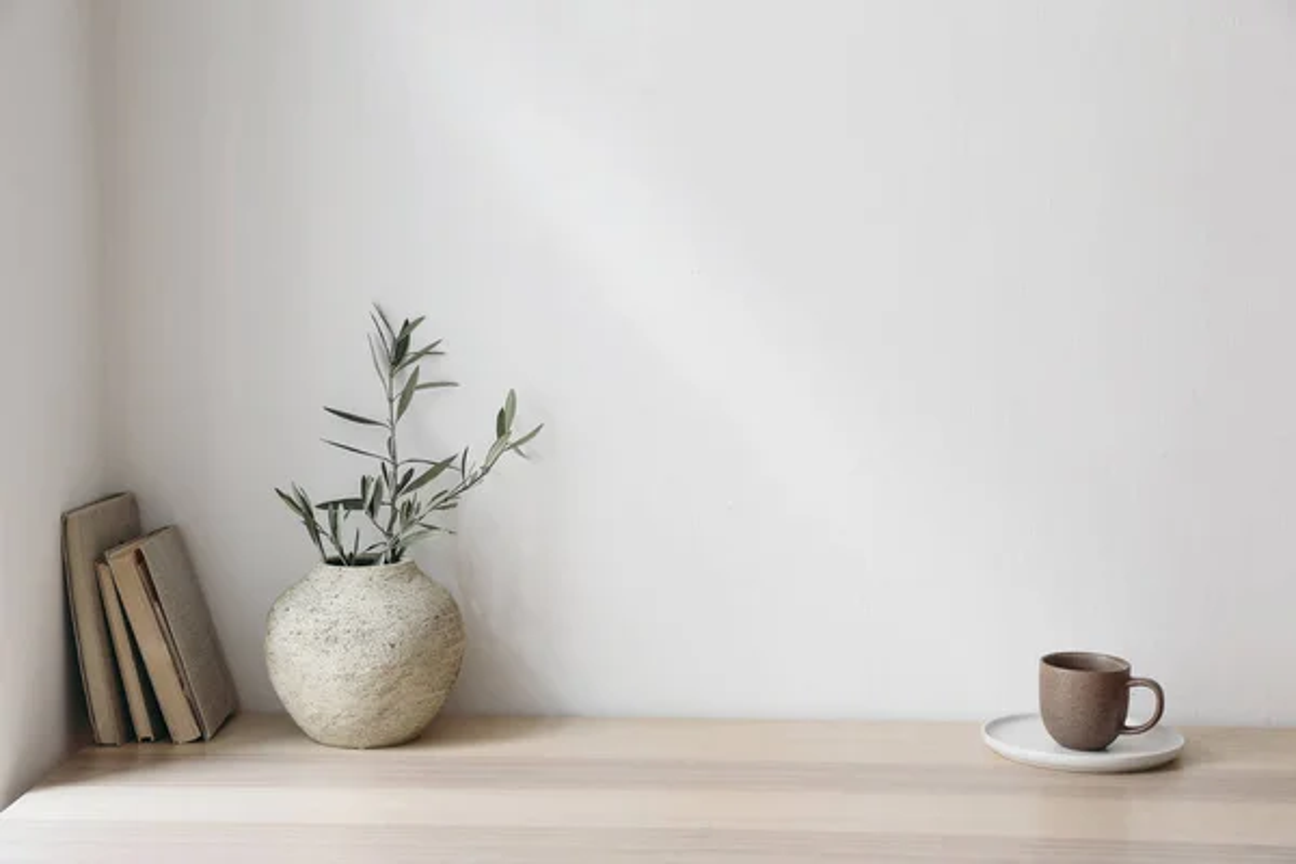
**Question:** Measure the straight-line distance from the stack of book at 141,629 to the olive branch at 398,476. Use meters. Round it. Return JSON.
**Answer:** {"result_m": 0.3}

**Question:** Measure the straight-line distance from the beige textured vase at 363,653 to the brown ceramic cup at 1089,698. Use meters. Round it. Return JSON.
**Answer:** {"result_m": 0.6}

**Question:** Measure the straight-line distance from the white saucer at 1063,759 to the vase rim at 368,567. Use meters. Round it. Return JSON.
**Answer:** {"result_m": 0.6}

